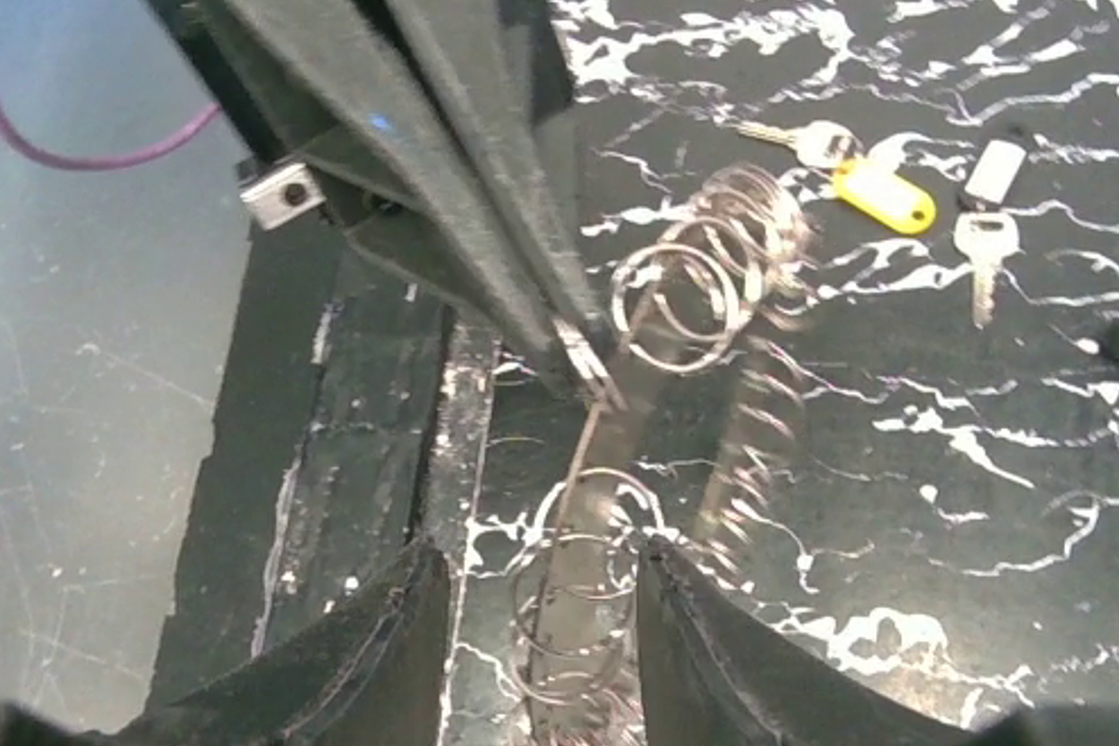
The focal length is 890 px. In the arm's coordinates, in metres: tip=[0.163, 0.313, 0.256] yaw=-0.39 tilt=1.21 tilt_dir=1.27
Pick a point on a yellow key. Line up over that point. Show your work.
Yellow key: pixel (868, 184)
Going straight down, the gripper lands at: (679, 672)
Error right in the picture ≈ 0.097 m
Error up in the picture ≈ 0.214 m
Picture right, in the arm's axes = (cos(yaw), sin(yaw)) = (cos(-0.39), sin(-0.39)) = (0.925, -0.380)
Picture up, in the arm's axes = (-sin(yaw), cos(yaw)) = (0.380, 0.925)
Move = error right × picture right + error up × picture up = 0.097 × (0.925, -0.380) + 0.214 × (0.380, 0.925) = (0.171, 0.161) m
Target = tip + move = (0.163, 0.313) + (0.171, 0.161) = (0.334, 0.474) m
Length of the move = √(0.171² + 0.161²) = 0.235 m
Lined up before moving (within 0.02 m)? 0.235 ≥ 0.02, so no
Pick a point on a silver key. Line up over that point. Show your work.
Silver key: pixel (988, 236)
Going straight down, the gripper lands at: (679, 672)
Error right in the picture ≈ 0.144 m
Error up in the picture ≈ 0.183 m
Picture right, in the arm's axes = (cos(yaw), sin(yaw)) = (cos(-0.39), sin(-0.39)) = (0.925, -0.380)
Picture up, in the arm's axes = (-sin(yaw), cos(yaw)) = (0.380, 0.925)
Move = error right × picture right + error up × picture up = 0.144 × (0.925, -0.380) + 0.183 × (0.380, 0.925) = (0.203, 0.115) m
Target = tip + move = (0.163, 0.313) + (0.203, 0.115) = (0.366, 0.428) m
Length of the move = √(0.203² + 0.115²) = 0.233 m
Lined up before moving (within 0.02 m)? 0.233 ≥ 0.02, so no
